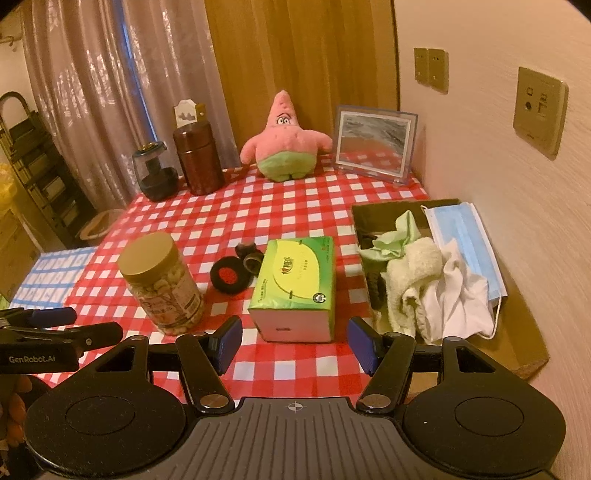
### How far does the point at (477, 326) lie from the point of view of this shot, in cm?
about 27 centimetres

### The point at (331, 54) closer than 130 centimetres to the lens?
yep

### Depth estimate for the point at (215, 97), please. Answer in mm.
about 1395 millimetres

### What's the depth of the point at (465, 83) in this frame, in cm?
about 32 centimetres

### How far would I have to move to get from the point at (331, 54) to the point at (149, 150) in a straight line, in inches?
about 22 inches

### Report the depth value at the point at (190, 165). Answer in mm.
about 676 millimetres

